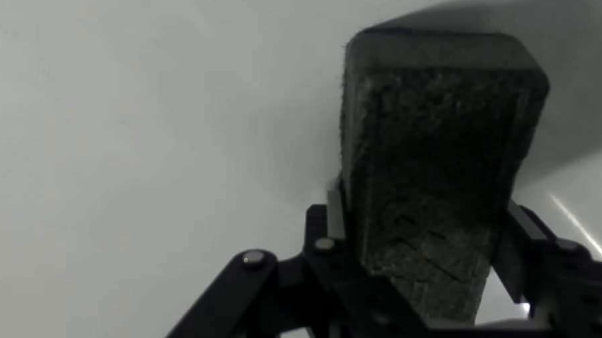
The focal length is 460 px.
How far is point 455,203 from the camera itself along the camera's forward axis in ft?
0.451

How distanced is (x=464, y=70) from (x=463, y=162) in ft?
0.090

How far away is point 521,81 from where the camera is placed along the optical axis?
118 millimetres

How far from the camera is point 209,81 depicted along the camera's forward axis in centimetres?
15.8

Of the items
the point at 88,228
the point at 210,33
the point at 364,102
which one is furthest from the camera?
the point at 88,228

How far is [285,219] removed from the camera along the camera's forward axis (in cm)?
19.0

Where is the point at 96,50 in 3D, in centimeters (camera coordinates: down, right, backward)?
(-3.9, -6.6, -15.2)

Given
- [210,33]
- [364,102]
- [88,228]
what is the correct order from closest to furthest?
[364,102] < [210,33] < [88,228]

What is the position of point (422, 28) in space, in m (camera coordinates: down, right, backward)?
(-0.047, 0.041, -0.149)

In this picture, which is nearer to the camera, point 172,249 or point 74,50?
point 74,50

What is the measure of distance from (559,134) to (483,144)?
0.064m

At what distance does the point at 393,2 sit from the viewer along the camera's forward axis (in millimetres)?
144

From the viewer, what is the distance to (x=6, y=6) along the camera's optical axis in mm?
144

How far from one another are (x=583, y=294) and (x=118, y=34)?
0.148m

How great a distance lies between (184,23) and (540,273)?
5.04 inches

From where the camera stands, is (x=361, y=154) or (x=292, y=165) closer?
(x=361, y=154)

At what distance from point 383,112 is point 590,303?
0.065m

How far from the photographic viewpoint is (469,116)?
0.123 metres

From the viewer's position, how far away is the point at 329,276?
0.371 ft

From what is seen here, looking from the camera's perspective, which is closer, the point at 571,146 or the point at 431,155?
the point at 431,155

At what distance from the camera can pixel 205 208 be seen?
187 millimetres

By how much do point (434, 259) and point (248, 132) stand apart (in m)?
0.079

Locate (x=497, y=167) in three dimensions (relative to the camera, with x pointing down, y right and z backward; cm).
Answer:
(-0.1, 5.8, -13.1)
